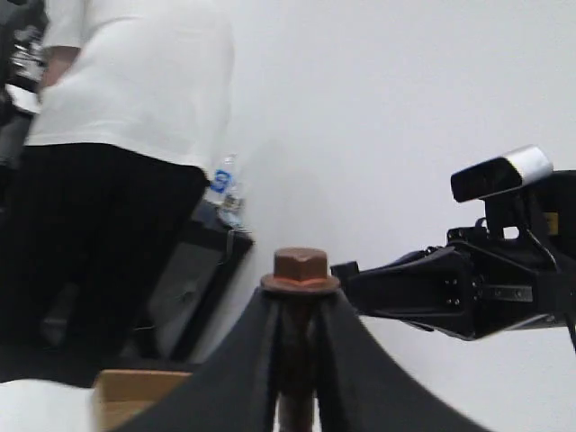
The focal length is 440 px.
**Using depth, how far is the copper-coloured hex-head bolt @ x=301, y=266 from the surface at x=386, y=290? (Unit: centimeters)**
17.9 cm or so.

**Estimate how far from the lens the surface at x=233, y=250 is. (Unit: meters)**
It's about 1.337 m away.

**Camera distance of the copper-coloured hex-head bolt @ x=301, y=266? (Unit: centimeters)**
Maybe 10.6 cm.

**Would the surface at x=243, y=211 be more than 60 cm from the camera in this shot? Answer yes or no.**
Yes.

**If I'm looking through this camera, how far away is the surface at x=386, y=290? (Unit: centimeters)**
It's roughly 27.1 cm from the lens.

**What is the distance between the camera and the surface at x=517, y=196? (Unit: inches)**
It's 11.8 in away.

